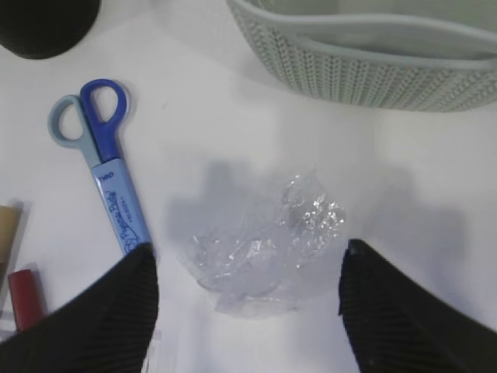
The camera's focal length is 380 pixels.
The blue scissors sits 23 centimetres from the camera.
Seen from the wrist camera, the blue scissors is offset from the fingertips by 9 centimetres to the left.
